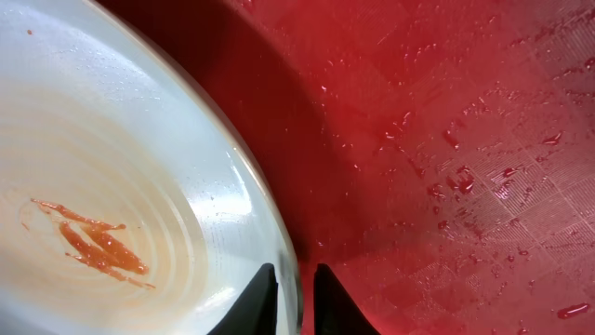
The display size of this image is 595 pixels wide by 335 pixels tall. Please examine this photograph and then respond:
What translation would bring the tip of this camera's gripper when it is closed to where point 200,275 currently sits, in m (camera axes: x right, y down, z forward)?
(-0.034, 0.005, 0.014)

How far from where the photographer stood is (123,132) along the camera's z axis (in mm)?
90

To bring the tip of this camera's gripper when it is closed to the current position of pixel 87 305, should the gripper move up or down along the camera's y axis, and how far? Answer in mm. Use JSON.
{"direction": "down", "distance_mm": 25}

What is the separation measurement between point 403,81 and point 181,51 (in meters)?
0.056

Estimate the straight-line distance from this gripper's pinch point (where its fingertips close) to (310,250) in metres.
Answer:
0.011

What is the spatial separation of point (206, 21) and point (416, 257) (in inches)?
3.63

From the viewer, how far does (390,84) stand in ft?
0.243

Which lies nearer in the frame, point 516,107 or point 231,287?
point 516,107

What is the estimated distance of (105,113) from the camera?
8.8 centimetres

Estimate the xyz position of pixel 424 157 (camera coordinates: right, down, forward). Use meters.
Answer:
(0.035, -0.002, 0.081)

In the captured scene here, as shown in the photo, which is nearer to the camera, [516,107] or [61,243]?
[516,107]

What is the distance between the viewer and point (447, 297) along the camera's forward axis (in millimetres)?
104

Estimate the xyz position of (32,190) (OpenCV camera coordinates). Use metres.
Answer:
(-0.094, 0.009, 0.107)

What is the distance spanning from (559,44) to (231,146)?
8.1cm

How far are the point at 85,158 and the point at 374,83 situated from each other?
0.091 metres

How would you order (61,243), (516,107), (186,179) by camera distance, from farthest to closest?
(61,243)
(186,179)
(516,107)

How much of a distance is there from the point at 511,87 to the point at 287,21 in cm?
5.5

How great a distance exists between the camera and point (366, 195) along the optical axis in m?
0.089

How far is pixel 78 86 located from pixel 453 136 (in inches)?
4.12

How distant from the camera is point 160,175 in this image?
0.094 m

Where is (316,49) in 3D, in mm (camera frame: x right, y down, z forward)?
(5, -28, 73)

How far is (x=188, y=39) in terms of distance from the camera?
0.248 feet

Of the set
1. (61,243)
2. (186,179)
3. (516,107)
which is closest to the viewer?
(516,107)

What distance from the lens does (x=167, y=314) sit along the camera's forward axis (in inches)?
4.78

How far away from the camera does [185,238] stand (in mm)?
103

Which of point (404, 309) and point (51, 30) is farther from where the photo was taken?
point (404, 309)

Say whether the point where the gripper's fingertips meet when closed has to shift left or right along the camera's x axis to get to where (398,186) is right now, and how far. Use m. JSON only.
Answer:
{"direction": "right", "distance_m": 0.030}
